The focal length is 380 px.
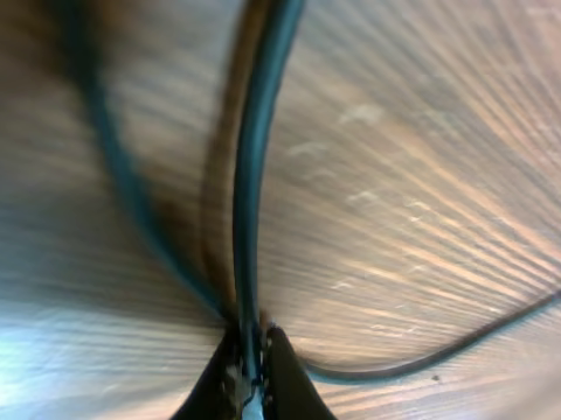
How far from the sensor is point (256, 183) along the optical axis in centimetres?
6.0

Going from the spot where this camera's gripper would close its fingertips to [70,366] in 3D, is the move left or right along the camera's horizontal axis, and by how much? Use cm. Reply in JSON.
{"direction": "left", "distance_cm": 3.4}

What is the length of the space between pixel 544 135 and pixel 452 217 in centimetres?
2.5

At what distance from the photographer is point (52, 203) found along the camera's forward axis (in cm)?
4.9

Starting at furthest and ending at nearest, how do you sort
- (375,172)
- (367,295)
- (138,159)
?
(367,295), (375,172), (138,159)

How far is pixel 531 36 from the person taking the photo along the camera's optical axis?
0.216ft

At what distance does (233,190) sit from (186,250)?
0.045 feet

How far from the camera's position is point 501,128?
0.258 feet

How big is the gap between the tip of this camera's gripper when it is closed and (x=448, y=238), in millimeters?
57

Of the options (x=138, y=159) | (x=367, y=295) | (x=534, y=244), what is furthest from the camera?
(x=534, y=244)

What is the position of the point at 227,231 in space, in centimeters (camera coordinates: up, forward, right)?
(-0.4, 6.6, -0.9)

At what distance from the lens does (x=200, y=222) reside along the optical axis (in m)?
0.062

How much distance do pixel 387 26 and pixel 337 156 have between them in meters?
0.021

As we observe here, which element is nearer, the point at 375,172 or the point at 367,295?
the point at 375,172

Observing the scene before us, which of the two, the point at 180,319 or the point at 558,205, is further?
the point at 558,205

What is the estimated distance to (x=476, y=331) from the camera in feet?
0.518

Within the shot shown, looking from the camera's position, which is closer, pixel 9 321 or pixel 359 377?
pixel 9 321

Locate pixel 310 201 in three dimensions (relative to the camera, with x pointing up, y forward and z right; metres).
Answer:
(0.002, 0.070, 0.005)

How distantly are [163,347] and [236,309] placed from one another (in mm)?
18

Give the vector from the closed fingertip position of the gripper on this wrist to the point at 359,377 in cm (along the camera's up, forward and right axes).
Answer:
(-2.7, 4.4, 3.6)

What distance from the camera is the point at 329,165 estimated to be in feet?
0.216

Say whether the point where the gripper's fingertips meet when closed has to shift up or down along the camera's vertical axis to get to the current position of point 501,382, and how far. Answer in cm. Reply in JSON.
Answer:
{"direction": "down", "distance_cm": 7.2}

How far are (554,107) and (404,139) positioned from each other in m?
0.037

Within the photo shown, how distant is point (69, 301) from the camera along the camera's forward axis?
0.201 ft

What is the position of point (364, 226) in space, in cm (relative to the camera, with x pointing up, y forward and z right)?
(-0.4, 8.1, 1.7)

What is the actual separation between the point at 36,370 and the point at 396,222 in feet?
0.260

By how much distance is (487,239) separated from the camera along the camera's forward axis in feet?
0.355
